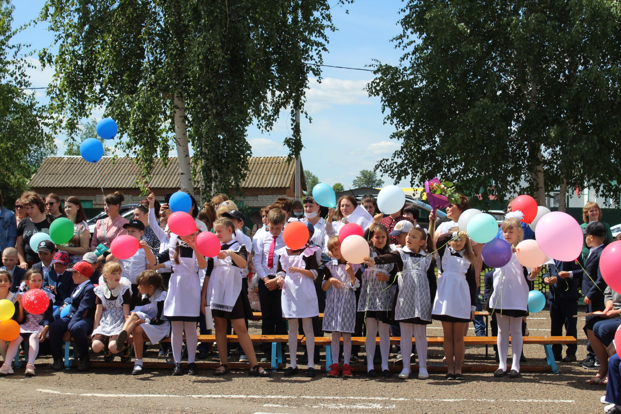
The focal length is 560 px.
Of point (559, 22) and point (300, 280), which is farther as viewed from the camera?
point (559, 22)

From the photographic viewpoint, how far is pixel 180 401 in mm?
4805

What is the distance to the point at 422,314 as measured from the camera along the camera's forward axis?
5.59 metres

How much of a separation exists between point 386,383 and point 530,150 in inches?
543

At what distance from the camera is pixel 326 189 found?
23.0 feet

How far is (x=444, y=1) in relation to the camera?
16891 millimetres

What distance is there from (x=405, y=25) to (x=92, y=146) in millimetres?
13449

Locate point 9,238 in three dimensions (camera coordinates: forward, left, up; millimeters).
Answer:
(7633, 4129, -428)

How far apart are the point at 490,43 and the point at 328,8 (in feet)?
17.3

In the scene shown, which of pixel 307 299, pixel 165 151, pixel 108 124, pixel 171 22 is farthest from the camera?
pixel 165 151

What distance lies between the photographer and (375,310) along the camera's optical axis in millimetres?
5770

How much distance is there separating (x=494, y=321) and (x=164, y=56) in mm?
10693

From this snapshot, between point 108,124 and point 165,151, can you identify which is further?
point 165,151

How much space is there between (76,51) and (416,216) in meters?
11.5

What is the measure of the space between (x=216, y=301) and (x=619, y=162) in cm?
1548

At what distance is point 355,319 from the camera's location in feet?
19.2

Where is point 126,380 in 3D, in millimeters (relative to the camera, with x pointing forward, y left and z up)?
(5664, 1875, -1766)

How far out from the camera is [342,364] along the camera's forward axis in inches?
243

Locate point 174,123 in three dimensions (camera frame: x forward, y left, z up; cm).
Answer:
(1520, 372, 227)

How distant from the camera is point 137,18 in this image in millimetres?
14234

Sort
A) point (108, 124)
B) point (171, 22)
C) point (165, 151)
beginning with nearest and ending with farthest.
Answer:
point (108, 124), point (171, 22), point (165, 151)

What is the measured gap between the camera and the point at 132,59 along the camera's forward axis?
14.5 meters

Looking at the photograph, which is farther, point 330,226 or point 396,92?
point 396,92
